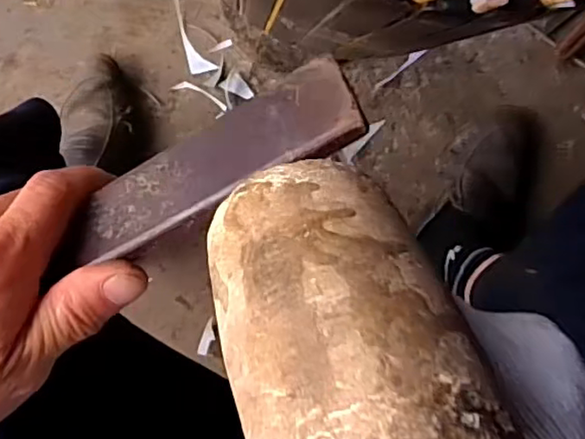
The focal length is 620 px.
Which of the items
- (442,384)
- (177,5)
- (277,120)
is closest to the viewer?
(442,384)

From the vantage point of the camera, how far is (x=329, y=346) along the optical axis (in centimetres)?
15.6

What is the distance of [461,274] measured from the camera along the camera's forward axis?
70.2cm

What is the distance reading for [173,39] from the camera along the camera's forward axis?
2.579ft

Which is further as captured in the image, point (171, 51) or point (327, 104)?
point (171, 51)

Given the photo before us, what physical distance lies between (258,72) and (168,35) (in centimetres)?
12.9

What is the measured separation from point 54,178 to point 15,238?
32 mm

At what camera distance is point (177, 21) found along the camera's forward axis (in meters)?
0.779

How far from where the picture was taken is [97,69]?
74.4 cm

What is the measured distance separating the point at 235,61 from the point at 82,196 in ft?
1.908

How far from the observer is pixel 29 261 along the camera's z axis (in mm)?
222

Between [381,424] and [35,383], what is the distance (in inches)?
5.59

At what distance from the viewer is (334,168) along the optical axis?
0.662 ft

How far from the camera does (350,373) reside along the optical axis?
5.97 inches

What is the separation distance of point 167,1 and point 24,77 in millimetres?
217

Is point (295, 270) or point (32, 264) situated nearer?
point (295, 270)

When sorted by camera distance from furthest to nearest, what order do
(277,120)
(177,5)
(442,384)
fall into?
(177,5), (277,120), (442,384)

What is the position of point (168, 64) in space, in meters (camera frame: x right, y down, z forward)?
(-0.168, -0.207, 0.790)

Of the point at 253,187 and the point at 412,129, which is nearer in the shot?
the point at 253,187

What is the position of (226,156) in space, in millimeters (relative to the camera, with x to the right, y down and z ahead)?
(-25, -24, 225)

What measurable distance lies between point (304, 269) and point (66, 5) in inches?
28.69

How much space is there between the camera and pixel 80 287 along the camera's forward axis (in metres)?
0.222

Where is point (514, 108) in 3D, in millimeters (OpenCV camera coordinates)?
(271, -143, 816)
